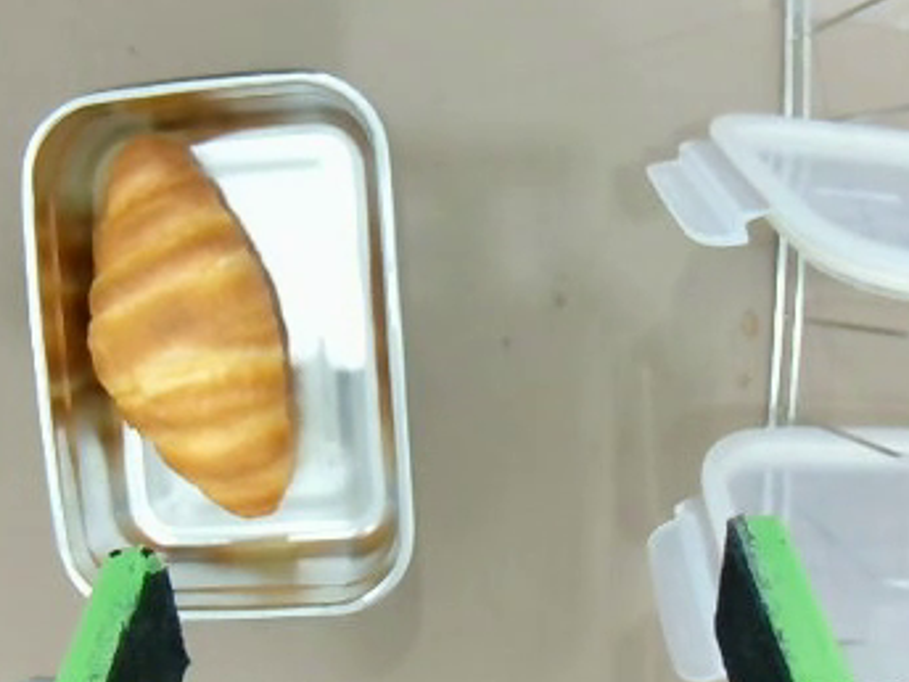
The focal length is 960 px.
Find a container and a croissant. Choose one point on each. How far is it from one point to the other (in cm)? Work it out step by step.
Container: at (291, 149), depth: about 36.3 cm
Croissant: at (186, 326), depth: about 32.3 cm
Difference across the image: about 7.5 cm
Depth difference = 36.3 - 32.3 = 4.0 cm
Straight-line distance = sqrt(difference across the image^2 + depth difference^2) = sqrt(7.5^2 + 4.0^2) = 8.5 cm
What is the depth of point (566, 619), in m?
0.383
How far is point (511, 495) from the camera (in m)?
0.378
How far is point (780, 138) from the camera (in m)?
0.313
